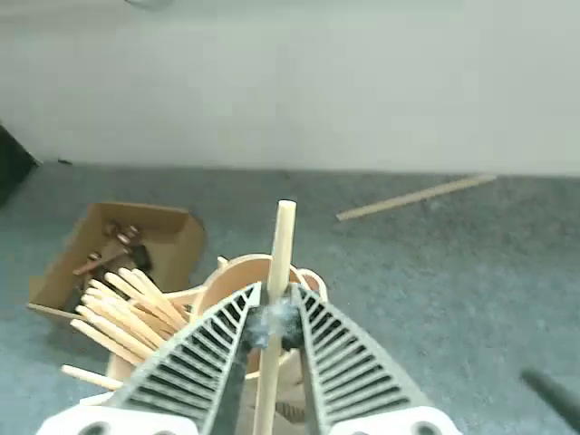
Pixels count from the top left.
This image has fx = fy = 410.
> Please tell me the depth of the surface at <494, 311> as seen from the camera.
approximately 0.382 meters
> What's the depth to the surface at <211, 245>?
approximately 0.509 meters
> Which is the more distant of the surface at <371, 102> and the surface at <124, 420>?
the surface at <371, 102>
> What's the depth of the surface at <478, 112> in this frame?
approximately 0.418 meters
